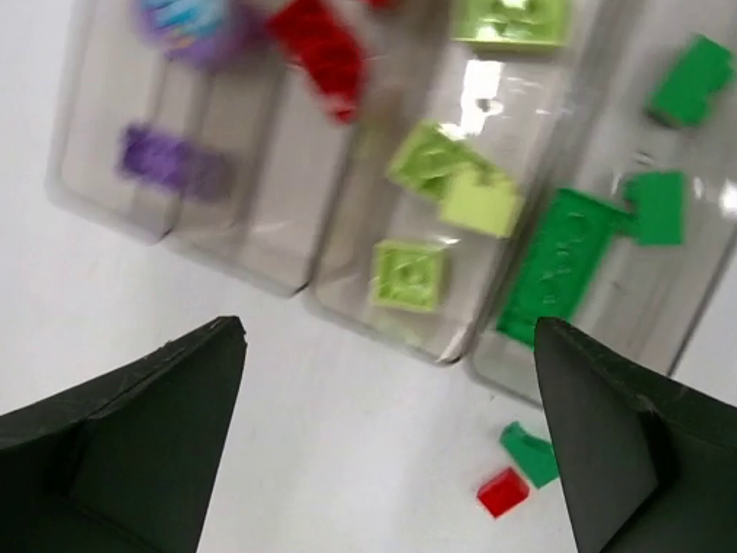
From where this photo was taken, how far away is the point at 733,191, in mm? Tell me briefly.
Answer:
In this image, the depth of the point at 733,191 is roughly 249 mm.
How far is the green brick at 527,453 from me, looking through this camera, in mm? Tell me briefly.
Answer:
The green brick at 527,453 sits 294 mm from the camera.
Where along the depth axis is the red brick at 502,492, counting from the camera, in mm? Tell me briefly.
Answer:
The camera is separated from the red brick at 502,492 by 305 mm.
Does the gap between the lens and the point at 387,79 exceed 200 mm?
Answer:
yes
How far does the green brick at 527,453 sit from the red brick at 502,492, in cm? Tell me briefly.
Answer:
The red brick at 502,492 and the green brick at 527,453 are 2.9 cm apart.
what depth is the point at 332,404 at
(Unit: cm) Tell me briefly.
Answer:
The point at 332,404 appears at a camera distance of 34.2 cm.
